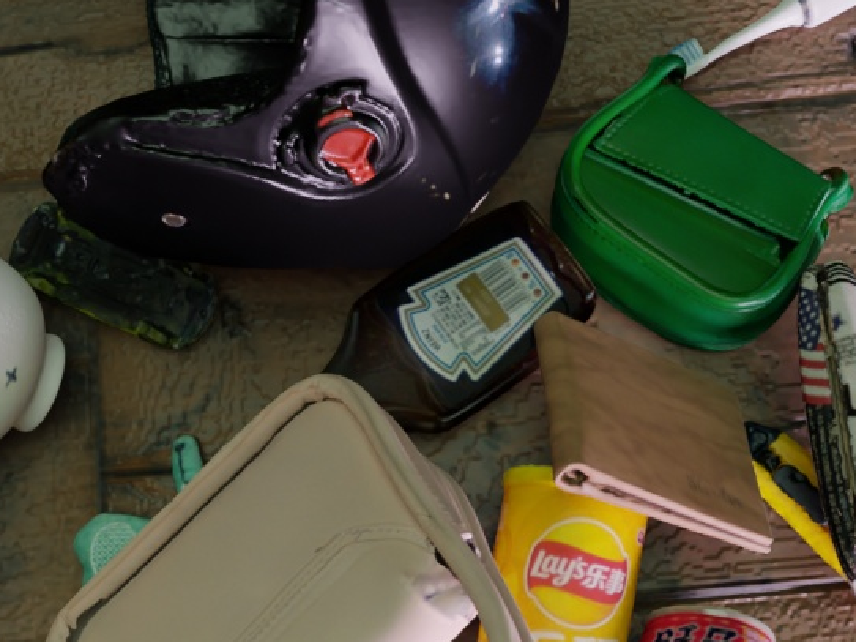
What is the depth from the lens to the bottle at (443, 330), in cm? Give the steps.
Edge pixels: (324, 371), (542, 217)
True size across the view ≈ 13.0 cm
Apparent size = √((542 − 324)² + (371 − 217)²) = 267 px
Focal length ≈ 1450 px
Depth = focal length × true size ÷ apparent size = 1450 × 13.0 ÷ 267 = 70.6 cm
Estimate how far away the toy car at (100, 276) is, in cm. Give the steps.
Edge pixels: (16, 234), (211, 324)
True size across the view ≈ 10.8 cm
Apparent size = √((211 − 16)² + (324 − 234)²) = 215 px
Depth = focal length × true size ÷ apparent size = 1450 × 10.8 ÷ 215 = 72.8 cm
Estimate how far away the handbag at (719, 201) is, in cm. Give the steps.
Edge pixels: (572, 136), (795, 295)
True size across the view ≈ 13.5 cm
Apparent size = √((795 − 572)² + (295 − 136)²) = 274 px
Depth = focal length × true size ÷ apparent size = 1450 × 13.5 ÷ 274 = 71.4 cm
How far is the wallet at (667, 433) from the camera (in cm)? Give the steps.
Edge pixels: (539, 320), (768, 552)
True size across the view ≈ 15.0 cm
Apparent size = √((768 − 539)² + (552 − 320)²) = 326 px
Depth = focal length × true size ÷ apparent size = 1450 × 15.0 ÷ 326 = 66.7 cm
